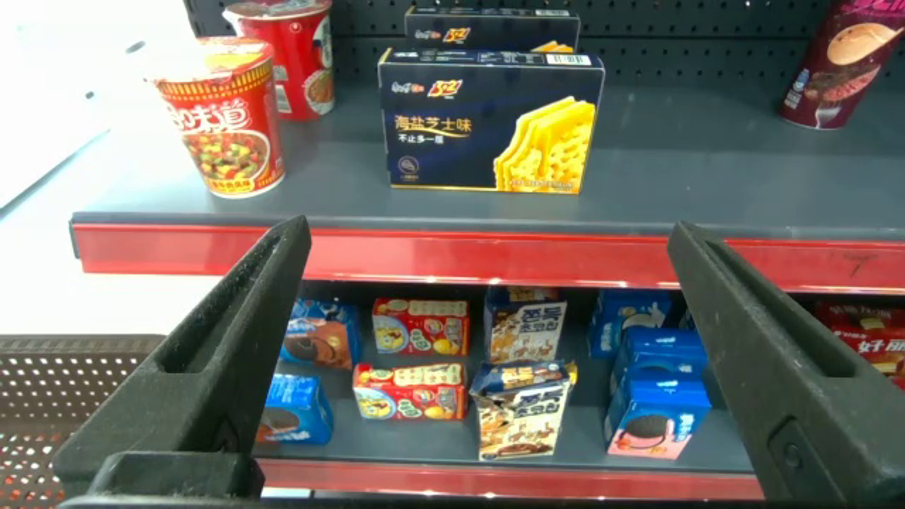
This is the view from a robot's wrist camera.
**Tell me the actual length of the red noodle cup seen at (218, 94).
(A) 71 mm
(B) 44 mm
(C) 117 mm**
C

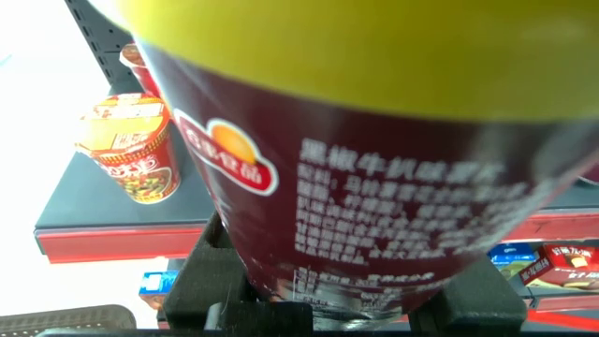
**Tell me the actual length of the noodle cup seen at (124, 139).
(A) 114 mm
(B) 81 mm**
A

